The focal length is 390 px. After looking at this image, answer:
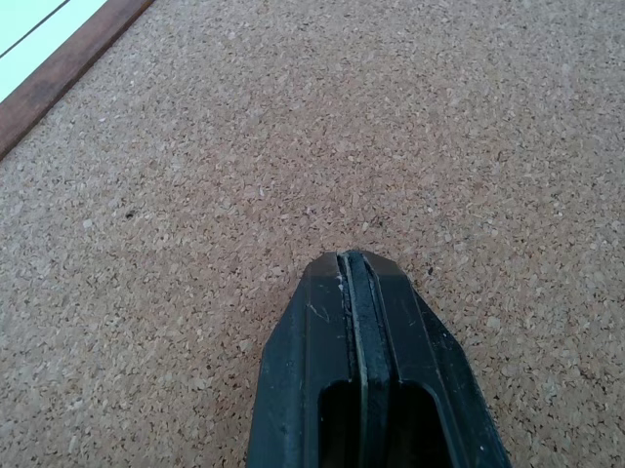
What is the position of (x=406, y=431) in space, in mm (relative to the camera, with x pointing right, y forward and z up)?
(15, 61, -31)

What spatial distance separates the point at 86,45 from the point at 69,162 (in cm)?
6.4

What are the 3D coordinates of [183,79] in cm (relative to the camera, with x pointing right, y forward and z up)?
(-4.9, 14.5, 6.0)

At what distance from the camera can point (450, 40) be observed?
14.8cm

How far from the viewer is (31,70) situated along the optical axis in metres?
0.16

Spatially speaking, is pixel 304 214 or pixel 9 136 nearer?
pixel 304 214

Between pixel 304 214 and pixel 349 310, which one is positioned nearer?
pixel 349 310

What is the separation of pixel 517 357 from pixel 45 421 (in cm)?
11.4

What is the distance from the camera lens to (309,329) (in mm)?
67

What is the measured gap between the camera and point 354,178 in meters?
0.12

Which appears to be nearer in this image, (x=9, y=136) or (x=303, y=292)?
(x=303, y=292)

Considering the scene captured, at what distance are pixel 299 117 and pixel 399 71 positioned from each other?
42 millimetres

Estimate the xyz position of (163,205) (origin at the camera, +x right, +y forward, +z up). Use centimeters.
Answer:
(-4.5, 11.7, 1.0)

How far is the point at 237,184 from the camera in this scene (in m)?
0.12

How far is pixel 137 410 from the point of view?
90mm

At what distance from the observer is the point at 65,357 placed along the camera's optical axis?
3.80 inches

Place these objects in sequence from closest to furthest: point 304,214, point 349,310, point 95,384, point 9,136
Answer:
1. point 349,310
2. point 95,384
3. point 304,214
4. point 9,136

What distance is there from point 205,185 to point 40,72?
95mm

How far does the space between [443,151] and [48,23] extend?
0.617 ft

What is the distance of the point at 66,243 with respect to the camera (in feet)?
0.37

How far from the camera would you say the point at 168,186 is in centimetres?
12.0

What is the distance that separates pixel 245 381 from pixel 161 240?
4.8cm

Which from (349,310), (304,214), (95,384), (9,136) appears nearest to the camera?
(349,310)
